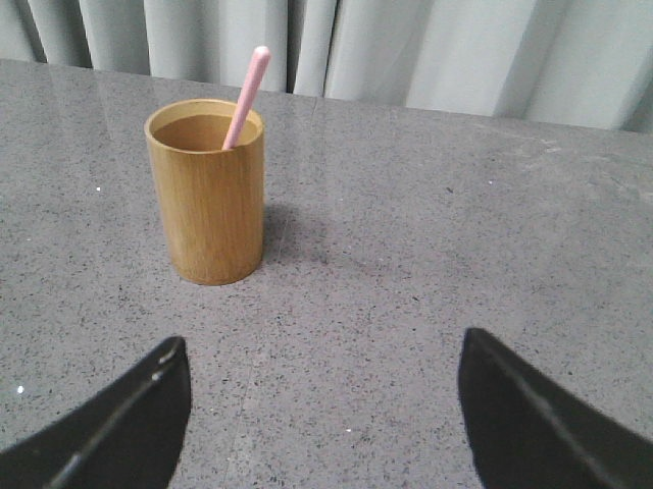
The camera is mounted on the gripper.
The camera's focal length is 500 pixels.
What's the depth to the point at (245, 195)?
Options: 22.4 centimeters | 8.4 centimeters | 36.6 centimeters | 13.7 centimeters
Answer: 36.6 centimeters
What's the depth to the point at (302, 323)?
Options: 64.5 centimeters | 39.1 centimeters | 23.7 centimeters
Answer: 39.1 centimeters
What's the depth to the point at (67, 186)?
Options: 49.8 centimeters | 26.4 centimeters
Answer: 49.8 centimeters
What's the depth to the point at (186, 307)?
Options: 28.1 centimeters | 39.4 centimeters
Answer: 39.4 centimeters
